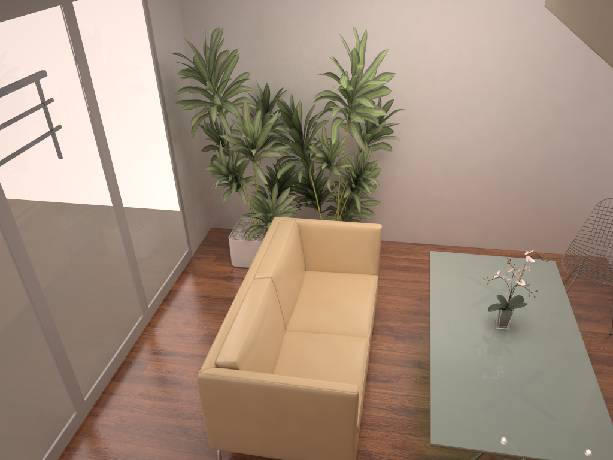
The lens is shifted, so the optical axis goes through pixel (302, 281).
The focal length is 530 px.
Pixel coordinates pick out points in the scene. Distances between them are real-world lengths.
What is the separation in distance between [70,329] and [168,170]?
1.76 meters

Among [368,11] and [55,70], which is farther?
[368,11]

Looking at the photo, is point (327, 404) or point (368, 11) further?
point (368, 11)

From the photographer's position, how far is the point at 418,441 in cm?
338

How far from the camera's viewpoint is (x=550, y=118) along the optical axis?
4.42 metres

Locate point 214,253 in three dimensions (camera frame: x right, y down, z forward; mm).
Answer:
(-881, -283, 5291)

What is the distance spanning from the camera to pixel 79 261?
11.1ft

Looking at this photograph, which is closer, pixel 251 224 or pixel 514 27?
pixel 514 27

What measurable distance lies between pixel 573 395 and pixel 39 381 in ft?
10.00

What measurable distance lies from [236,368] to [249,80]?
293cm

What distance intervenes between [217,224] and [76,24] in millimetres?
2738

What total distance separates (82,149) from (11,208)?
0.73 metres

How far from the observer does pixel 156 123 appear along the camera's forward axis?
167 inches

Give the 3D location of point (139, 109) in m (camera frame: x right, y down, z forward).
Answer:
(-1.22, -1.29, 3.96)

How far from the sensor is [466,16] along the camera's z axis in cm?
411

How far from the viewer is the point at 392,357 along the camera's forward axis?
4.01 meters

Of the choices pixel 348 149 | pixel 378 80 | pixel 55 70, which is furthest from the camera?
pixel 348 149

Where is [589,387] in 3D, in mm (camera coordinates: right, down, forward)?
(1614, 599, 2976)

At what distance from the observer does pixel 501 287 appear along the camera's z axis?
3763 mm

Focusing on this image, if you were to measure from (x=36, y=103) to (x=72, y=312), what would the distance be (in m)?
1.26

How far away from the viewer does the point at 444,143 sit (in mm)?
4712

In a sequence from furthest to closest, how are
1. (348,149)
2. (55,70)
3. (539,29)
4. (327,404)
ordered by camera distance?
(348,149), (539,29), (55,70), (327,404)

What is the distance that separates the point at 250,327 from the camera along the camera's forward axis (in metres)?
3.05
